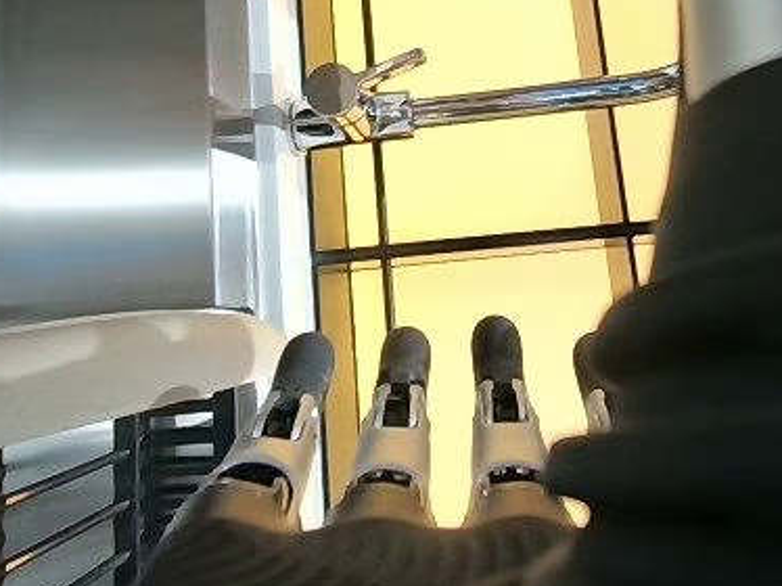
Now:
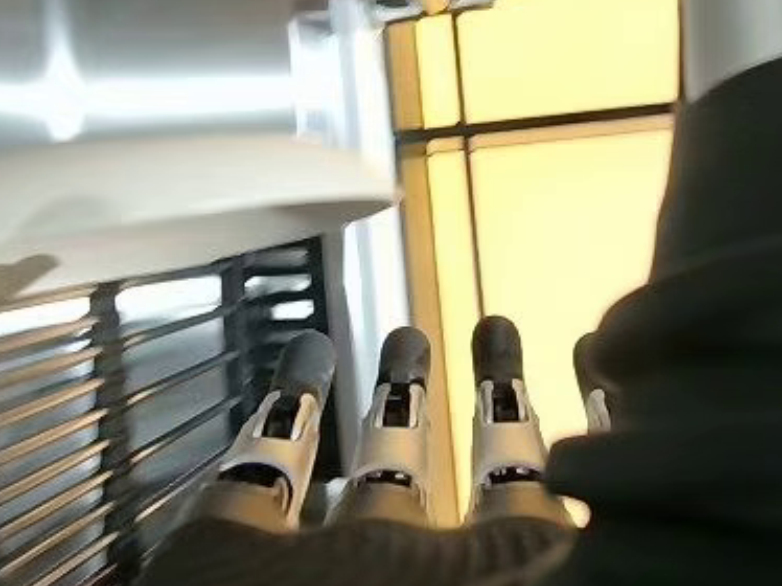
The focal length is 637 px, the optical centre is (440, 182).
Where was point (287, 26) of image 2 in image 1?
[209, 142]
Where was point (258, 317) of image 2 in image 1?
[155, 459]
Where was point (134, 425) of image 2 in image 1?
out of view
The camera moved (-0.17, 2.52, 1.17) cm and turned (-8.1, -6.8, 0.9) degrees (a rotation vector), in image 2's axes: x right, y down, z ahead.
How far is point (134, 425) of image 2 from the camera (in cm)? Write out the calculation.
Match in image 1: out of view, so can't triangulate
Depth by eye ~ 35.7 cm
